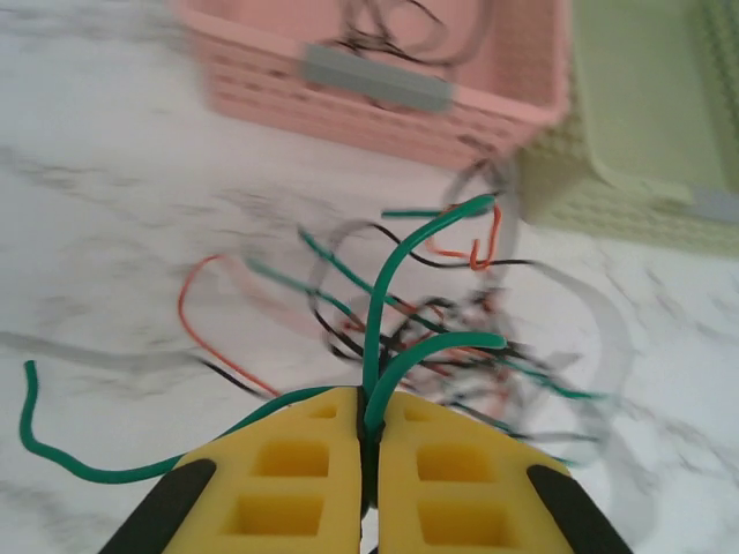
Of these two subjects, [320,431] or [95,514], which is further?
[95,514]

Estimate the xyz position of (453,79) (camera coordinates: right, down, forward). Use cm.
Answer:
(6.5, -14.9, 33.8)

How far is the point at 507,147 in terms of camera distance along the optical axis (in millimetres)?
274

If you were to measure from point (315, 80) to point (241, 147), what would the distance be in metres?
0.08

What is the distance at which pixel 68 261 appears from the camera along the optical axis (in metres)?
0.24

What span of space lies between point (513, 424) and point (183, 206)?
0.769ft

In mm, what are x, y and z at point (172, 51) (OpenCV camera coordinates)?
(-130, -149, 297)

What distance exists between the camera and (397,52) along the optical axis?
334 mm

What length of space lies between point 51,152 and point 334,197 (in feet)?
0.54

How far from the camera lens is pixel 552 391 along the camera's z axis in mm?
279

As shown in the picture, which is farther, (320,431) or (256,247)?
(256,247)

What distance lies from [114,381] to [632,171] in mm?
384

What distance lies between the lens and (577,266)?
12.38 inches

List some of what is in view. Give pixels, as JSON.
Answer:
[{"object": "green cable", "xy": [377, 302]}]

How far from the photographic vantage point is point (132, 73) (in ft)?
0.94

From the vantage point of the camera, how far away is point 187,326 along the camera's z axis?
0.798ft

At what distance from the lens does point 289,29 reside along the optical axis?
12.55 inches
